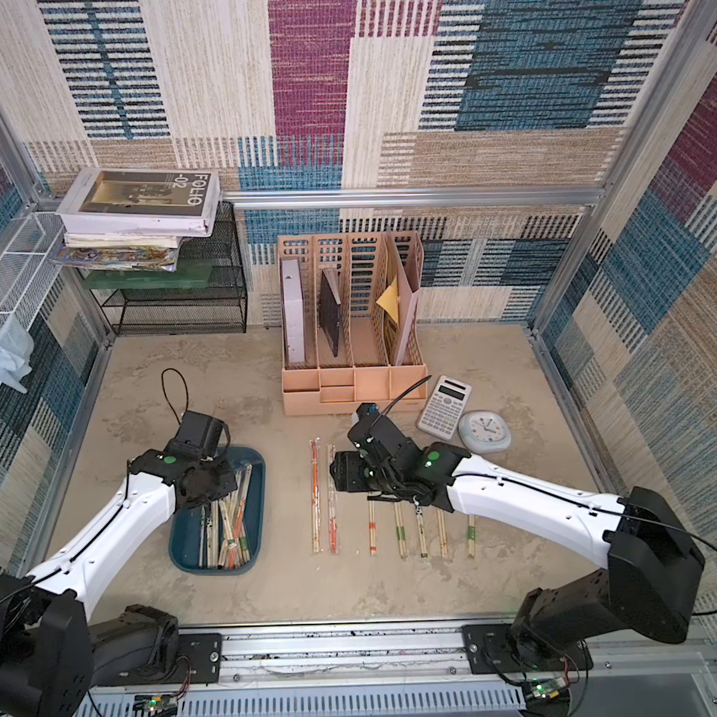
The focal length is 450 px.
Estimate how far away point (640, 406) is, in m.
0.909
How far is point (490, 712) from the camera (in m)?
0.711
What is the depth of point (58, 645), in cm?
39.6
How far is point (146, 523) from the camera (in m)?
0.537
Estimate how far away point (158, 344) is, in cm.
121.9
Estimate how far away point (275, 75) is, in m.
0.791
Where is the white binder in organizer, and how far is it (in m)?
(293, 296), 1.009 m
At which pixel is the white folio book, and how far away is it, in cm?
(95, 201), 84.2 cm
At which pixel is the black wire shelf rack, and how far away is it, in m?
(204, 293), 1.180 m
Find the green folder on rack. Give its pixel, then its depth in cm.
(183, 276), 97.0 cm
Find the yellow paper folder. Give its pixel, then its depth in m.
(389, 302), 0.916 m
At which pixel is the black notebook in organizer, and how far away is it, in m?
(329, 286), 1.073 m
